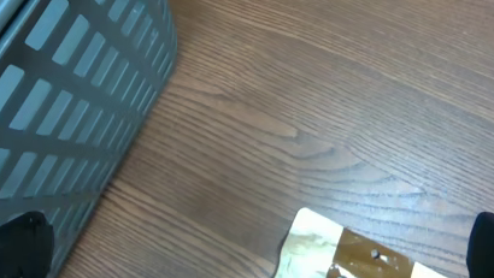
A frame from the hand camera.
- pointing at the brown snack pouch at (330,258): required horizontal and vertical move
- Right by 6.7 centimetres / down by 20.9 centimetres
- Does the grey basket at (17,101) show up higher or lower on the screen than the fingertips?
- Higher
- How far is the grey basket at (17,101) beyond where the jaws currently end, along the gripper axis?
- 9.3 centimetres
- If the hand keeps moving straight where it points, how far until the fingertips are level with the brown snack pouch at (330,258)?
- 17.7 centimetres
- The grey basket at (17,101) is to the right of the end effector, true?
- No
